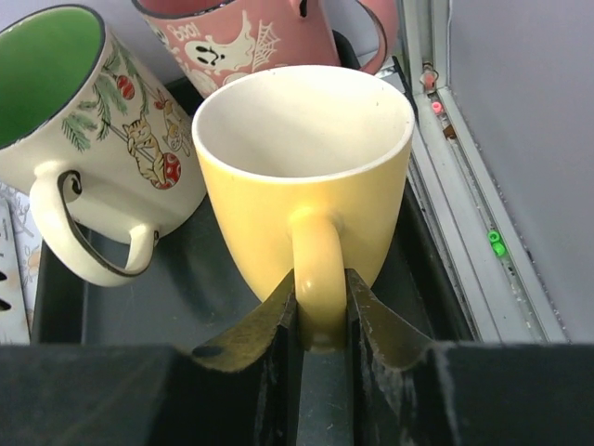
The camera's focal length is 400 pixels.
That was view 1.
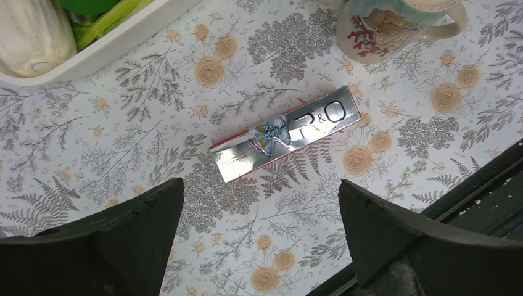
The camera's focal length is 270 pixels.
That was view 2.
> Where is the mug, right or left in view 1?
Left
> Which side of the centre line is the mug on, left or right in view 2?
Right
